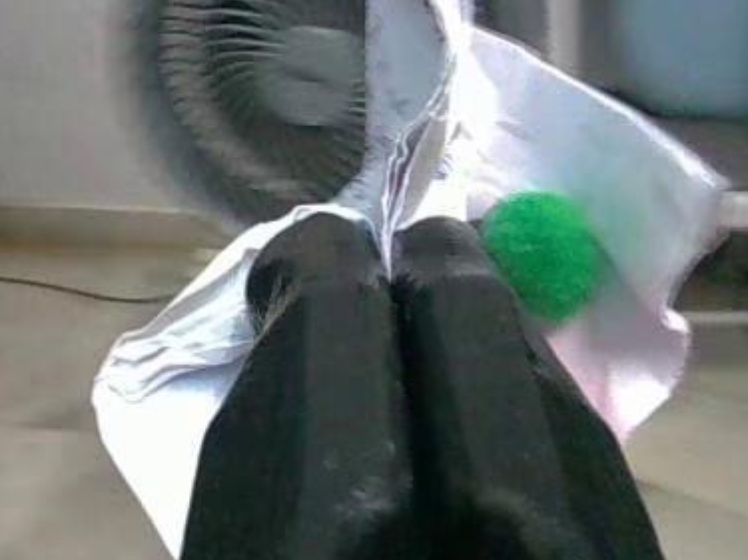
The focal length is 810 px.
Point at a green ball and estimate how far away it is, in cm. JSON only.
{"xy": [537, 236], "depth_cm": 11.5}
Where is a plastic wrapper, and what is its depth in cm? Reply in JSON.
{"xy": [473, 122], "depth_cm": 12.4}
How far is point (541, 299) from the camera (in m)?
0.115
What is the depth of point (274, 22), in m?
0.484
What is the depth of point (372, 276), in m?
0.081
